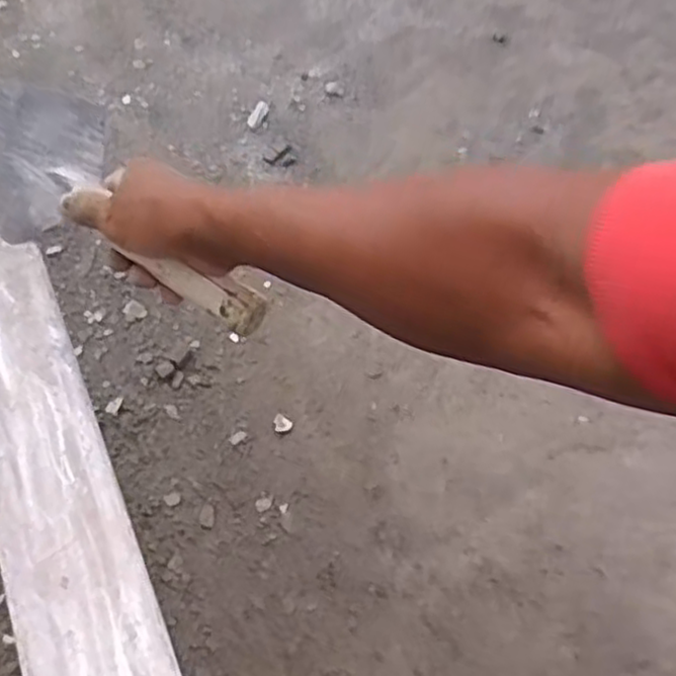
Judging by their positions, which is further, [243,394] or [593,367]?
[243,394]

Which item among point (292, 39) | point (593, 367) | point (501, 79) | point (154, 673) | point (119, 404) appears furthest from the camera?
point (292, 39)

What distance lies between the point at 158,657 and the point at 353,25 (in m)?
1.055

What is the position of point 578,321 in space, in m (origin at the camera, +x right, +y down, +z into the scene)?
(0.092, -0.006, 0.298)

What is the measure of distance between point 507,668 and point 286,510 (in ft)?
0.779

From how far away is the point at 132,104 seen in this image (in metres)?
1.152

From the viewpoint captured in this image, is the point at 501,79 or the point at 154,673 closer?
the point at 154,673

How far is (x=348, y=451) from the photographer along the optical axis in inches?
30.39

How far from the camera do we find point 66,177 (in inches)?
23.67

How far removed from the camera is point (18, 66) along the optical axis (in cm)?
124.2

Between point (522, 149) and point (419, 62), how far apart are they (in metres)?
0.207

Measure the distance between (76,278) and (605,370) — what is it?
2.524ft

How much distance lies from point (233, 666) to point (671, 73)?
1.023 metres

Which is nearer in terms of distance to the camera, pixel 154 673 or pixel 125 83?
pixel 154 673

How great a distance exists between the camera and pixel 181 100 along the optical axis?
45.36 inches

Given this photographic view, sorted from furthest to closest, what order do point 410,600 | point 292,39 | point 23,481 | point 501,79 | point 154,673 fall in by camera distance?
point 292,39 > point 501,79 > point 410,600 > point 23,481 > point 154,673

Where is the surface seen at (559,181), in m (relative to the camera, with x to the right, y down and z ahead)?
(0.088, -0.062, 0.308)

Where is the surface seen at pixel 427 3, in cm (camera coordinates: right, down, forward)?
(14.7, -55.0, 126.3)

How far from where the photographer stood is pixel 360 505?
2.421ft

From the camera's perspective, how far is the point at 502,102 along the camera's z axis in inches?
42.89

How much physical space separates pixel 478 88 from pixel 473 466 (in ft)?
1.917

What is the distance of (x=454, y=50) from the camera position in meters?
1.107

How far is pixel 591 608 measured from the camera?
2.228ft
